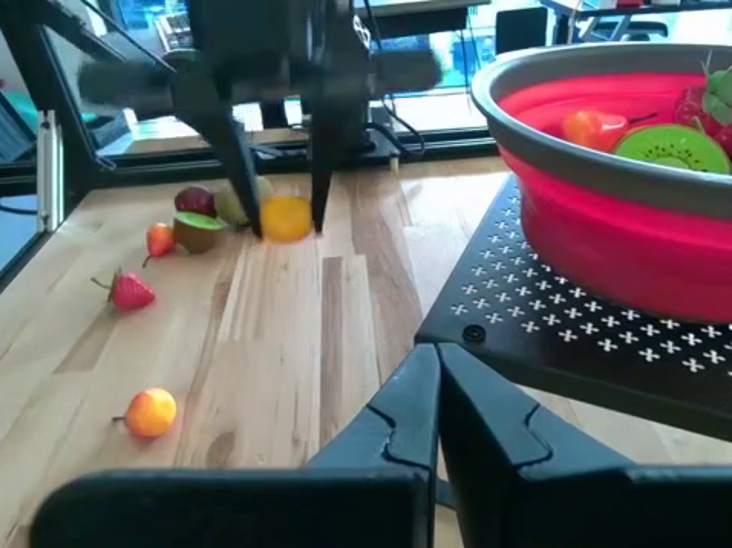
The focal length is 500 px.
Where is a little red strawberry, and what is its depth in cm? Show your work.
Position in the image: (132, 293)
Opposite edges: (109, 302), (136, 275)
Span in pixels = √((136 − 109)² + (302 − 275)²) = 38 px
Physical span ≈ 3.3 cm
Depth = focal length × physical span / span in pixels = 500 × 3.3 / 38 = 43.4 cm
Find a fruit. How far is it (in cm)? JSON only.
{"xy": [677, 146], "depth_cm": 21.7}
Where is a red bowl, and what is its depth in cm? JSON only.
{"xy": [703, 247], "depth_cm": 16.4}
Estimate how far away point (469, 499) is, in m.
0.079
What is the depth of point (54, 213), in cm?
59.0
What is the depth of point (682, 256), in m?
0.173
